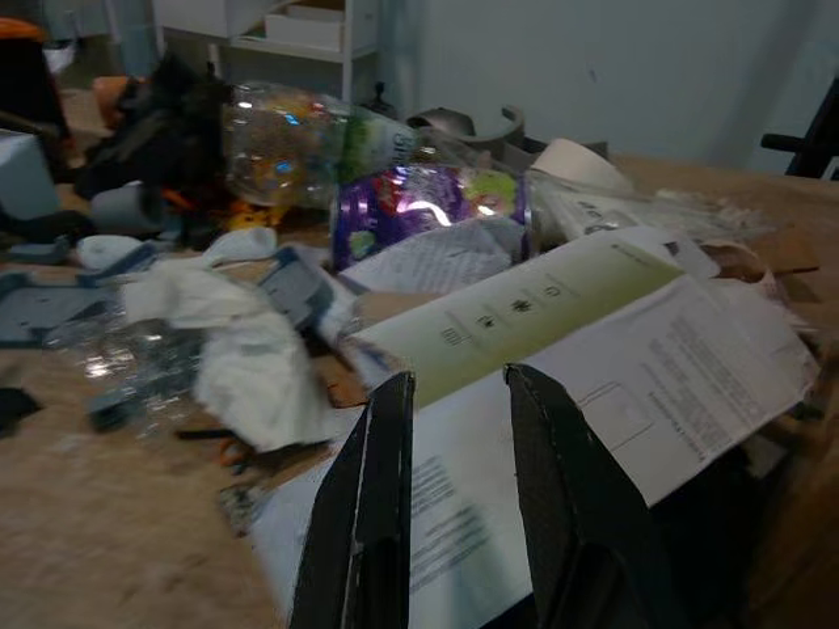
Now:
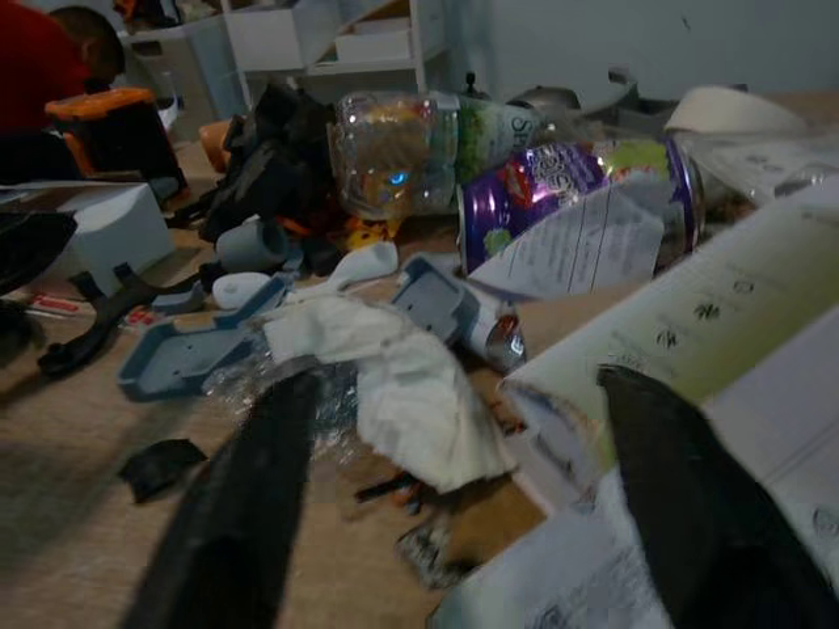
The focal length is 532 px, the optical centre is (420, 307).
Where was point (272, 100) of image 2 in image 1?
[170, 70]
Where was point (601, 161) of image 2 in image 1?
[462, 186]
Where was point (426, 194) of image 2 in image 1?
[310, 189]
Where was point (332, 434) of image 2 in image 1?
[171, 393]
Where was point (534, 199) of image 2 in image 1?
[400, 210]
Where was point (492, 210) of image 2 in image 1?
[362, 213]
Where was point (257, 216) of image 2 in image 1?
[140, 182]
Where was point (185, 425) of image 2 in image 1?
[24, 374]
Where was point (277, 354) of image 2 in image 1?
[129, 315]
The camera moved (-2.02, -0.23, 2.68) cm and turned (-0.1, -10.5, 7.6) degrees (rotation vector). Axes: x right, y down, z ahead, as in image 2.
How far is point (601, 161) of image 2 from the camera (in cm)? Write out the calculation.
Same point in image 1: (462, 186)
Lens distortion: small
With the camera's turn undone = (462, 186) rotated by (0.1, 10.5, -7.6) degrees = (545, 170)
Shift in x = 545 - 601 = -56 px
Pixels from centre = 545 - 420 = 125 px
Depth = (focal length * move right - pixels from centre * move ahead) / shift = (532 * (-2.02) - 125 * 2.68) / (-56) = (-1074.64 - 335) / (-56) = -1409.64 / (-56) = 25.2 cm
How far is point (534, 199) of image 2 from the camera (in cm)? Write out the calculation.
Same point in image 1: (400, 210)
Lens distortion: small
With the camera's turn undone = (400, 210) rotated by (0.1, 10.5, -7.6) degrees = (485, 205)
Shift in x = 485 - 534 = -49 px
Pixels from centre = 485 - 420 = 65 px
Depth = (focal length * move right - pixels from centre * move ahead) / shift = (532 * (-2.02) - 65 * 2.68) / (-49) = (-1074.64 - 174.2) / (-49) = -1248.84 / (-49) = 25.5 cm
